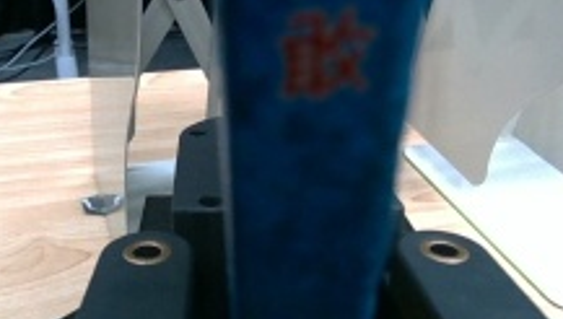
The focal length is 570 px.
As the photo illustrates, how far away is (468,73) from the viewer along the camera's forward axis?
304 millimetres

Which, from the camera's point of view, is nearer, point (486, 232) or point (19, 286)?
point (19, 286)

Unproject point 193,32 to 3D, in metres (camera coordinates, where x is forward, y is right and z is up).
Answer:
(0.288, -0.046, 0.065)

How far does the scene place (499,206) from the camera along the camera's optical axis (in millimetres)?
314

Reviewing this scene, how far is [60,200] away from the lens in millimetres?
272

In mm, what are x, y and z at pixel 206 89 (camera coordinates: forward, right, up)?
(396, -54, 49)

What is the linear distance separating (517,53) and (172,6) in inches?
6.49

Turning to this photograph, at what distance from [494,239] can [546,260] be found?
0.080 ft

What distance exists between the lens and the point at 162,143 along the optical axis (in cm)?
33.0

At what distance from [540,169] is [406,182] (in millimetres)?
88

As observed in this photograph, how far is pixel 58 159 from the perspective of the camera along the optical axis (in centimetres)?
30.1

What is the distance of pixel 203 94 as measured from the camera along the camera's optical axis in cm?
39.0

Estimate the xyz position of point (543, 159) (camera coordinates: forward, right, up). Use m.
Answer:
(0.363, 0.160, 0.000)

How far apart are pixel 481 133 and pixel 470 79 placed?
0.03m

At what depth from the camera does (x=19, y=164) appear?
29.2 centimetres

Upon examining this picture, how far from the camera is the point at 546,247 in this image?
289 mm

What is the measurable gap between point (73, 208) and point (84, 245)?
0.03 m

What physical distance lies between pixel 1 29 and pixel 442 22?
187.2 cm

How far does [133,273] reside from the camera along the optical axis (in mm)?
72
